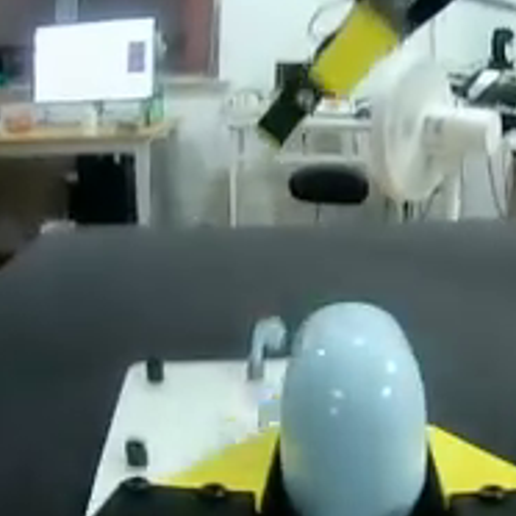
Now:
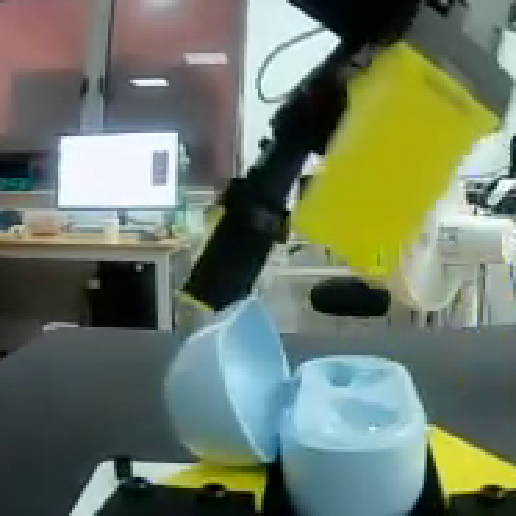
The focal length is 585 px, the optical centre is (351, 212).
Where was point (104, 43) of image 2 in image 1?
out of view
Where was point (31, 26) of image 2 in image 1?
out of view
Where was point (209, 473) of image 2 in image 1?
on the gripper
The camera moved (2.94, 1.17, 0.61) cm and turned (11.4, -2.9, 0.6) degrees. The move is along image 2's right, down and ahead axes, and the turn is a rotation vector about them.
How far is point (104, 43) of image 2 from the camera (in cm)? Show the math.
Match in image 1: out of view, so can't triangulate
Estimated depth ≈ 281.8 cm
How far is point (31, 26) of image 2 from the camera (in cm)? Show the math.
Match in image 1: out of view, so can't triangulate
Estimated depth ≈ 278.1 cm
